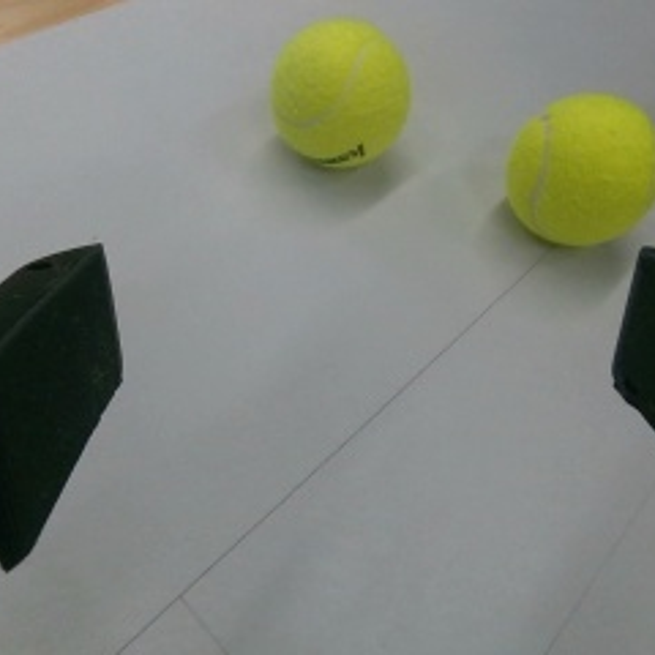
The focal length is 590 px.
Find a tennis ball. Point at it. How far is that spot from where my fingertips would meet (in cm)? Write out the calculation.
Where the fingertips would meet: at (356, 301), depth ≈ 10.8 cm
Tennis ball: at (588, 156), depth ≈ 23.8 cm
Ahead = object depth - fingertip depth = 23.8 - 10.8 = 13.0 cm
Right of the fingertips ≈ 10.0 cm
Down from the fingertips ≈ -6.4 cm
Straight-line distance = sqrt(ahead^2 + right^2 + down^2) = sqrt(13.0^2 + 10.0^2 + (-6.4)^2) = 17.6 cm
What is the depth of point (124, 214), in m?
0.268
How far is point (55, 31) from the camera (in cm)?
34.7
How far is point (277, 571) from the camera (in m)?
0.189
